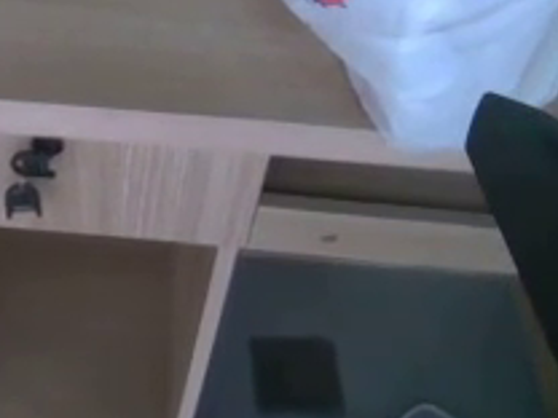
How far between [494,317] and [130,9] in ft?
2.82

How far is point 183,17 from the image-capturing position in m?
0.59

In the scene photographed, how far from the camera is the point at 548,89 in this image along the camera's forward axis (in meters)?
0.58

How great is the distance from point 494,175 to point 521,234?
11mm

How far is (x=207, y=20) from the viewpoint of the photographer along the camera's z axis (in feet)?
1.95

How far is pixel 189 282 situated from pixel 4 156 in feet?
1.05

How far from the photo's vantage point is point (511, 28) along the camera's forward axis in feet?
1.76

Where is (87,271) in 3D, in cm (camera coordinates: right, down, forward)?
(-23.9, 8.2, 109.1)

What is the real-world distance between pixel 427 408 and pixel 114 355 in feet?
1.36

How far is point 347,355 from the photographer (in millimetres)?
1222

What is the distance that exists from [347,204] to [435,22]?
17.2cm

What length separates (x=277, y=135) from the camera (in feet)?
1.81

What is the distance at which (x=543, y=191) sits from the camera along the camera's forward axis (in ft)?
0.41

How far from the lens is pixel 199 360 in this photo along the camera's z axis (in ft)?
2.66

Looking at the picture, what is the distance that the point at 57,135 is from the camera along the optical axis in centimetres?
53.2

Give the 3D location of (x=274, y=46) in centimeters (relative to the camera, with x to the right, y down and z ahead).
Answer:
(-0.5, -10.5, 59.0)

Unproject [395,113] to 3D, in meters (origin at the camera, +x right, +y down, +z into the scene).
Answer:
(0.063, -0.054, 0.539)
